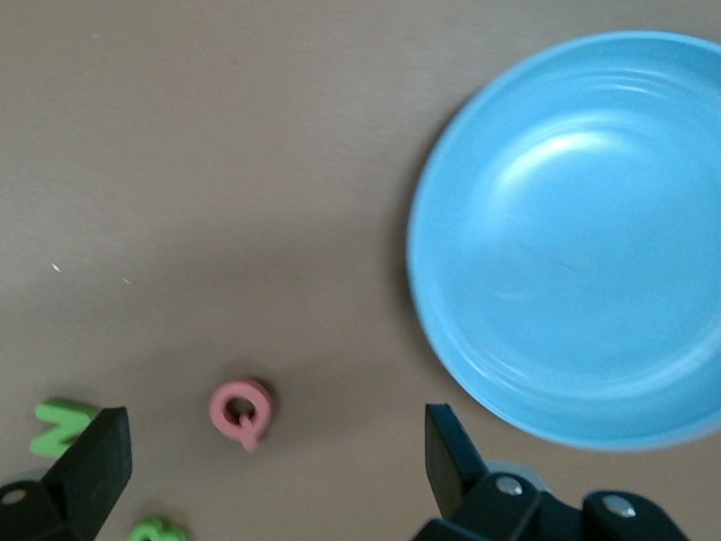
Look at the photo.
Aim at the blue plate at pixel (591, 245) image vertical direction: up
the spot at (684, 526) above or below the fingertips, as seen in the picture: below
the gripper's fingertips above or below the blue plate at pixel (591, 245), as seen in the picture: below
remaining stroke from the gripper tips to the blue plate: 96 mm
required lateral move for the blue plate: right
